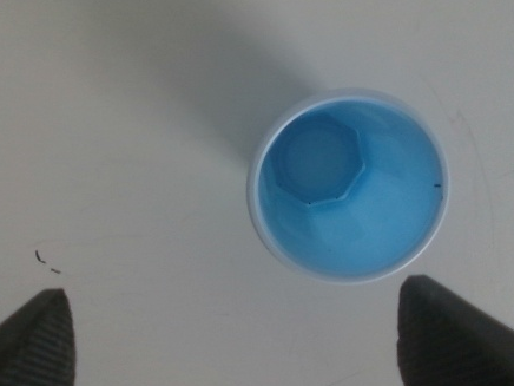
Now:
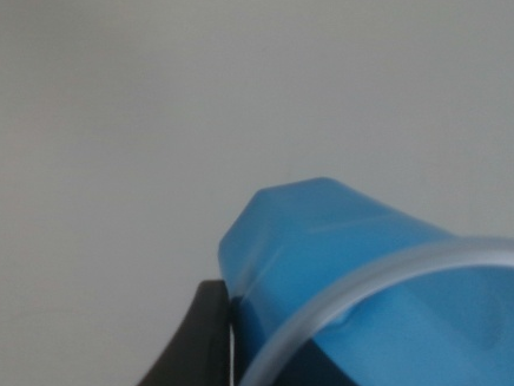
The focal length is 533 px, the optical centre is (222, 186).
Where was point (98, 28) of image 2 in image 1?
out of view
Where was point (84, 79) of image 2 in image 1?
out of view
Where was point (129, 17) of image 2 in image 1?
out of view
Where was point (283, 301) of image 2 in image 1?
on the gripper
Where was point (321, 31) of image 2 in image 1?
out of view
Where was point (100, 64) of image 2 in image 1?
out of view
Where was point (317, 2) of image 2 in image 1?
out of view
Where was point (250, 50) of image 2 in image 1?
out of view
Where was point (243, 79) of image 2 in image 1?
out of view
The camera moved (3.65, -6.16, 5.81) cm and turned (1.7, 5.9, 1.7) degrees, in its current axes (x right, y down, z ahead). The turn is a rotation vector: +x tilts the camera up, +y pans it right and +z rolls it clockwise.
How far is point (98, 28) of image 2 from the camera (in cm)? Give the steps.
Same point in image 1: out of view, so can't triangulate
Estimated depth ≈ 19.9 cm
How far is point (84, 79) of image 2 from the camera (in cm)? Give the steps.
Same point in image 1: out of view, so can't triangulate
Estimated depth ≈ 20.1 cm
